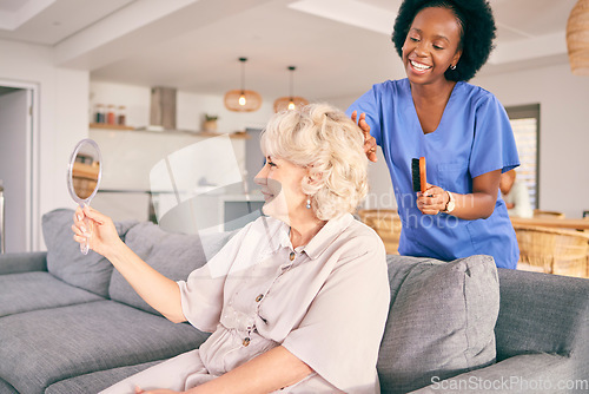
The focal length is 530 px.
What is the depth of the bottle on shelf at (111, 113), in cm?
803.1
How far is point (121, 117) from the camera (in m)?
8.195
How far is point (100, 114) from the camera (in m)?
7.922
